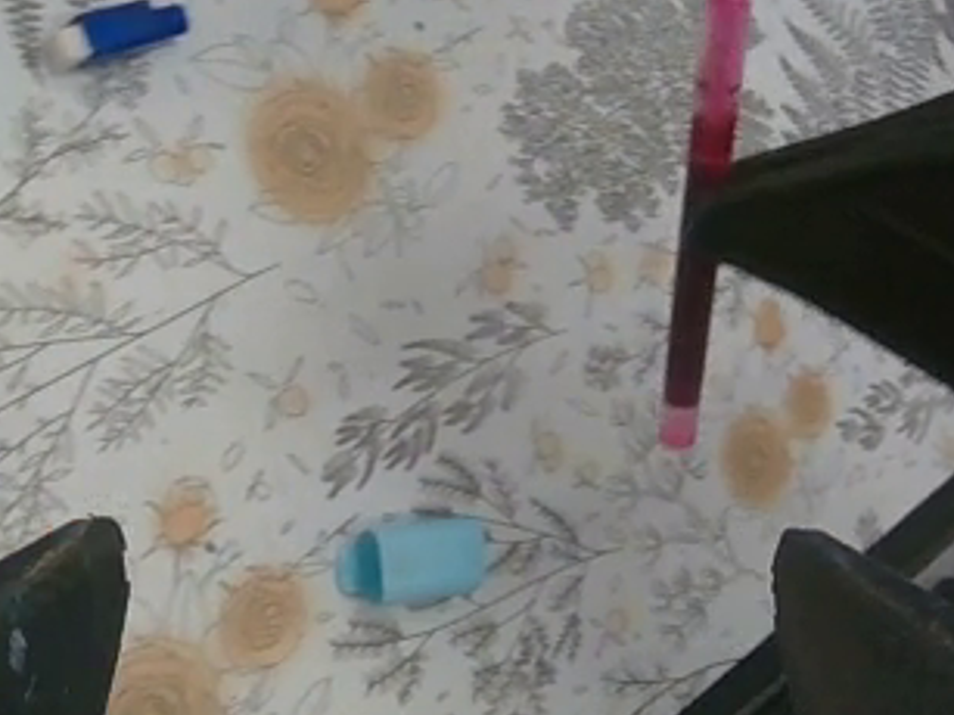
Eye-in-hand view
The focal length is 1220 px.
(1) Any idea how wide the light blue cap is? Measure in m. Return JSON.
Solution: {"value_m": 0.026}
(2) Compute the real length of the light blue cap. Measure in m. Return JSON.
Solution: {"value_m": 0.046}
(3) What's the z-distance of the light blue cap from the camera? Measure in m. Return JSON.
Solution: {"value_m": 0.367}
